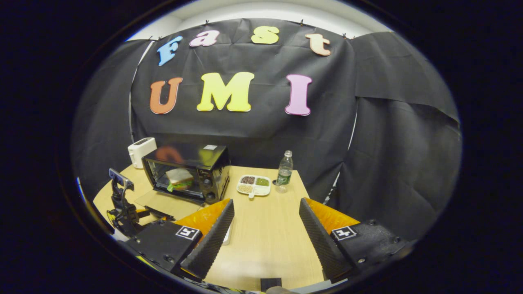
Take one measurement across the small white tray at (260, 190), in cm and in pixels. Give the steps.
True size ≈ 16.5 cm
Edge pixels: (237, 185), (270, 189)
Apparent size = sqrt((270 - 237)^2 + (189 - 185)^2) = 33 px
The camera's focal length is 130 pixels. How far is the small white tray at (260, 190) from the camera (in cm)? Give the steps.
Distance = focal length * true size / apparent size = 130 * 16.5 / 33 = 65.0 cm
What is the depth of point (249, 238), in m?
0.341
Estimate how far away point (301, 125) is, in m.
0.803
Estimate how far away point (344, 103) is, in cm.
73.9
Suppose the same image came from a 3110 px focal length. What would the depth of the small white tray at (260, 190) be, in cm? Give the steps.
Distance = focal length * true size / apparent size = 3110 * 16.5 / 33 = 1555.0 cm
